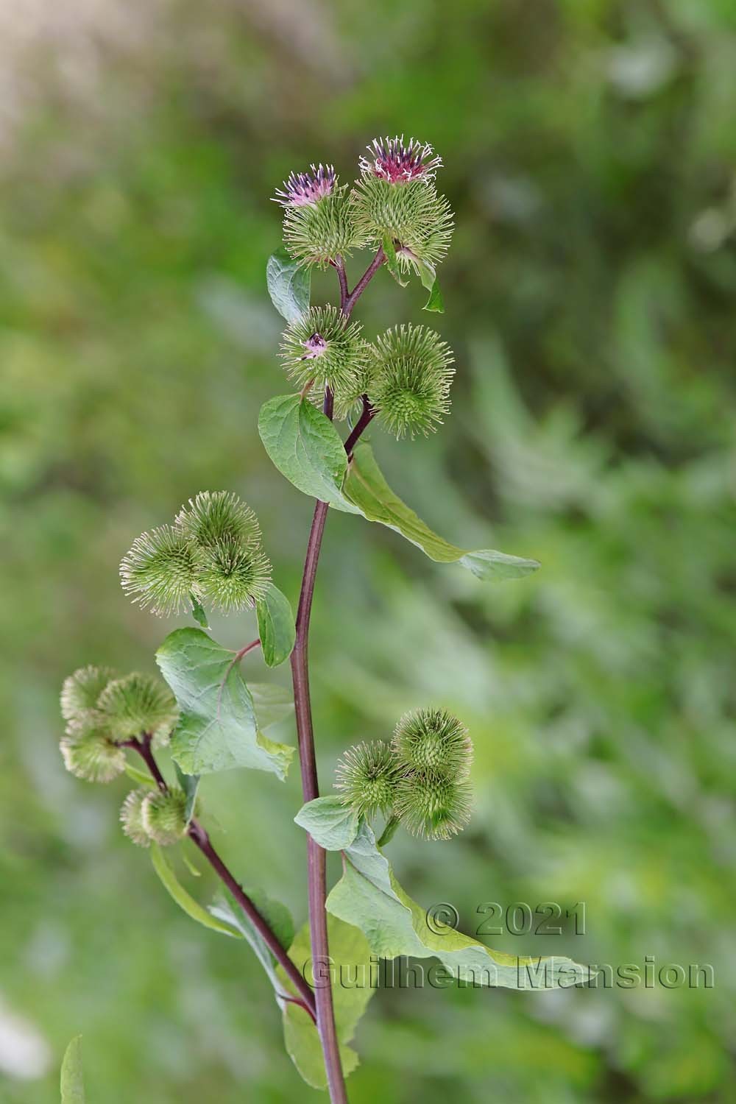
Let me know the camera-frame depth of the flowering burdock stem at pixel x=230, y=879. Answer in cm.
46.8
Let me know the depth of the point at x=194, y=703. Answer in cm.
45.3
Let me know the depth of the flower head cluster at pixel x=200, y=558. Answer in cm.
45.5
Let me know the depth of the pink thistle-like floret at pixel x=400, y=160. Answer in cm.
45.1
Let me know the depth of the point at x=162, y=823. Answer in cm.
47.7
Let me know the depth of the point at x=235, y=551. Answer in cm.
45.2
